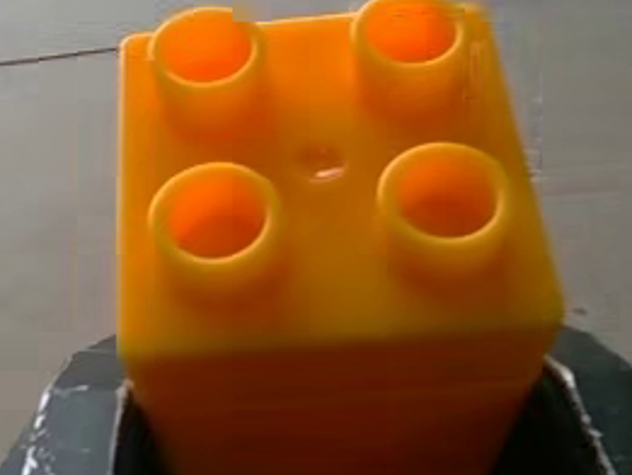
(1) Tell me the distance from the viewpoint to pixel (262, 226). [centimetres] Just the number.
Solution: 7.4
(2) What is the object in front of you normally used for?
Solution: Building things in play
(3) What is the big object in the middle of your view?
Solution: It is a yellow-orange toy building block.
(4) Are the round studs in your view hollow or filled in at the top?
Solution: The studs are hollow and open at the top.
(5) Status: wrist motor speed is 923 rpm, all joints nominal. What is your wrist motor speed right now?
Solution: My wrist motor speed is 923 rpm.
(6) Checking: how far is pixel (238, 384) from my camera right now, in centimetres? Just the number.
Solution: 7.1
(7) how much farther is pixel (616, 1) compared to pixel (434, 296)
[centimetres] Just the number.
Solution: 10.2
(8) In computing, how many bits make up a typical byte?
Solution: Eight bits
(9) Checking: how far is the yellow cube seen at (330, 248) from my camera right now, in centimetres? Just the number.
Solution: 7.3
